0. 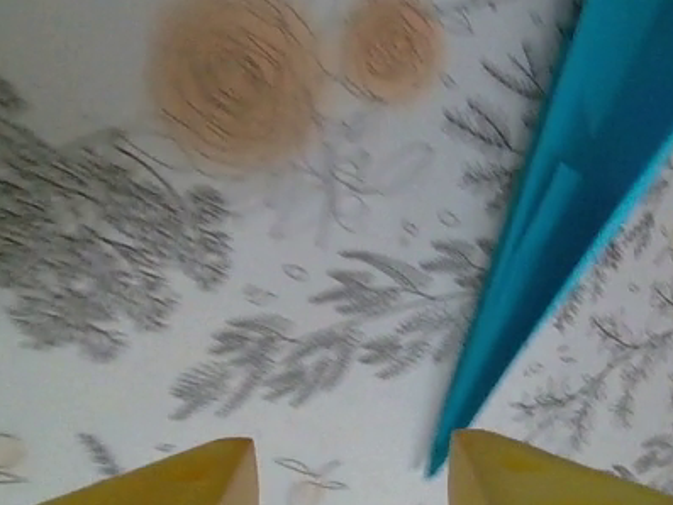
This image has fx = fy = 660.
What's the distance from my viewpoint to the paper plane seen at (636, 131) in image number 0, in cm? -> 20.0
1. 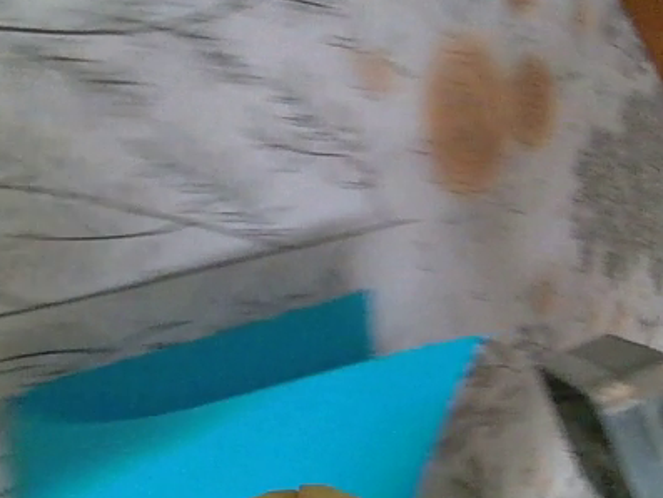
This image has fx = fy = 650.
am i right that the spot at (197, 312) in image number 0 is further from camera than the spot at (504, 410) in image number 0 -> No
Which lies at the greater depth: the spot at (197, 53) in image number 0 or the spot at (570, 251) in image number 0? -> spot at (570, 251) in image number 0
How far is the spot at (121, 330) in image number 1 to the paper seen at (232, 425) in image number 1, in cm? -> 3.3
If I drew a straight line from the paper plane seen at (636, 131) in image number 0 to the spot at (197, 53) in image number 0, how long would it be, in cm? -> 13.6
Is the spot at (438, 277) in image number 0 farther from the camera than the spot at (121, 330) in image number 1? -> Yes
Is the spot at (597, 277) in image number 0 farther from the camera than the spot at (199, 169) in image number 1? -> Yes
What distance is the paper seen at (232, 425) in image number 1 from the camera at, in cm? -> 13.3
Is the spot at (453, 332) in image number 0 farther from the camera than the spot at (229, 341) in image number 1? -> Yes
